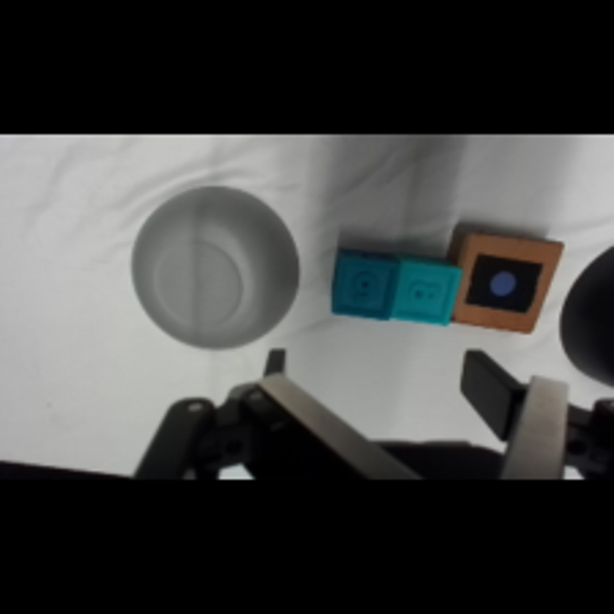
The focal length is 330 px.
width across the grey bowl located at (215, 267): 0.158m
